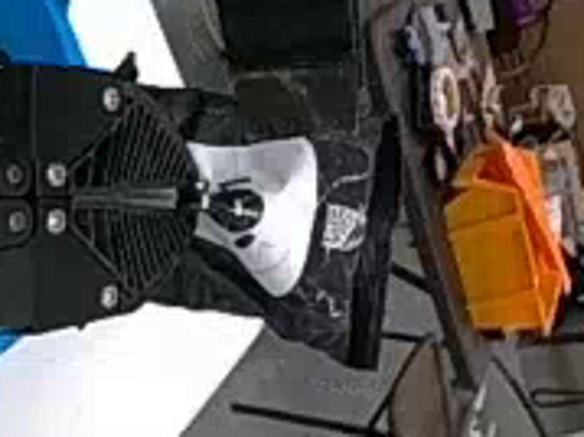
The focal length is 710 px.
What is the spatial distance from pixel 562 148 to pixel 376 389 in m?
1.290

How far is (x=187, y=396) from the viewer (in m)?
0.639

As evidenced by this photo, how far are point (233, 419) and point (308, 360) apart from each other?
1.362ft

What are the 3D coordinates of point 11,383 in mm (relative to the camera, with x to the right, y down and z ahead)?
(-177, 106, 500)

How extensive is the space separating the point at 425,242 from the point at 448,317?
6.39 inches

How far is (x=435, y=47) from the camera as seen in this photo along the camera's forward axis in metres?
1.296

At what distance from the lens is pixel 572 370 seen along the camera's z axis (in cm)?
456.8

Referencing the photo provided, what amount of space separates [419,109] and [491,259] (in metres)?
0.317

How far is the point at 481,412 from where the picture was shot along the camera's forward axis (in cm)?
330.7

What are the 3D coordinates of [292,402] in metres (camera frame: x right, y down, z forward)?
(0.011, 0.560, 2.210)

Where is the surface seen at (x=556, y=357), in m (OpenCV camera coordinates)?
(1.801, 0.952, 4.630)

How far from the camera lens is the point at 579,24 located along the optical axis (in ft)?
10.092

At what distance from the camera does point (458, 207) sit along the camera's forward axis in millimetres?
1309

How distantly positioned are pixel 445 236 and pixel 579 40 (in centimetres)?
223.4

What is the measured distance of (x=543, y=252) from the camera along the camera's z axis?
4.392ft

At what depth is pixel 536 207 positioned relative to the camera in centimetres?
127.8

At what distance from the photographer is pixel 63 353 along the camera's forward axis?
53.9cm

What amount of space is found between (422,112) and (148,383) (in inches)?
32.31
